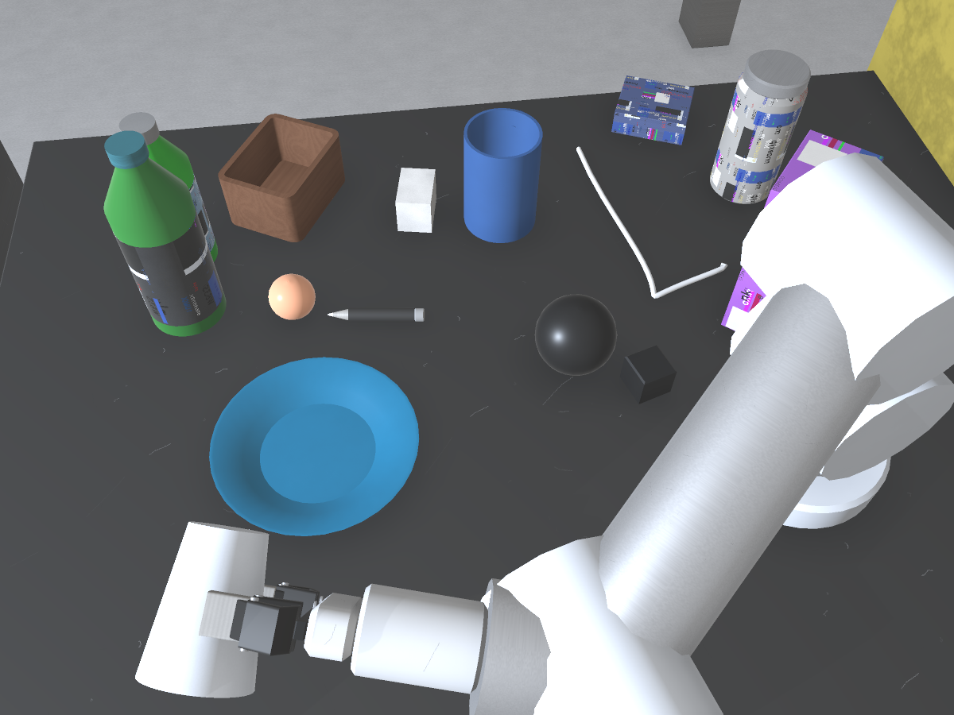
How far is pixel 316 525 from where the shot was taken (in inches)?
26.76

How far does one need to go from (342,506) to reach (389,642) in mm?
208

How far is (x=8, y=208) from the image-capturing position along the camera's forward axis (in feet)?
3.22

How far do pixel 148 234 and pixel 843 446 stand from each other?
55.0 centimetres

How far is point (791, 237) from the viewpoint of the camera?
0.54m

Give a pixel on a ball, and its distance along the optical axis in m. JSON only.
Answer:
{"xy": [292, 296], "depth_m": 0.793}

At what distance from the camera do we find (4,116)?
6.911 ft

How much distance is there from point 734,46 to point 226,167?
1828mm

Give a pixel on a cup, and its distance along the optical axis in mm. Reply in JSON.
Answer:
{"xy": [183, 608], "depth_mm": 500}

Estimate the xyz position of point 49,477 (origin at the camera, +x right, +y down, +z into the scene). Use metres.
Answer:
(-0.353, 0.099, 0.723)

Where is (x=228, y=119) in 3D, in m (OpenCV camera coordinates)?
(-0.598, -0.573, 2.107)

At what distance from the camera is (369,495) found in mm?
702

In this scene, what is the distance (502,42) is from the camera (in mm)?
2308

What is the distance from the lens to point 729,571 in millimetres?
506

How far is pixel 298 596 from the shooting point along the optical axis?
1.853ft

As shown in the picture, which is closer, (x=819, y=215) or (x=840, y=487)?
(x=819, y=215)

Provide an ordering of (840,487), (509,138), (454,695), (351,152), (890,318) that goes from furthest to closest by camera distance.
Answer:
(351,152), (509,138), (840,487), (454,695), (890,318)

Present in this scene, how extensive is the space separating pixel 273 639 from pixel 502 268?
489mm

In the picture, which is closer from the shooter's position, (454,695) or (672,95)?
(454,695)
